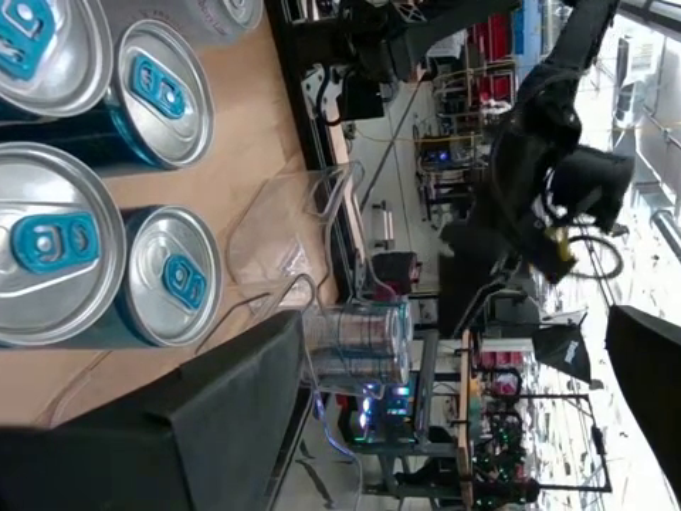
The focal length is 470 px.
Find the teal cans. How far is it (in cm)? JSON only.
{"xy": [40, 256], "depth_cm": 11.8}
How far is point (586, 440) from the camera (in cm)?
335.8
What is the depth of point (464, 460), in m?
2.947
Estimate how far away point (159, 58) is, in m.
0.168
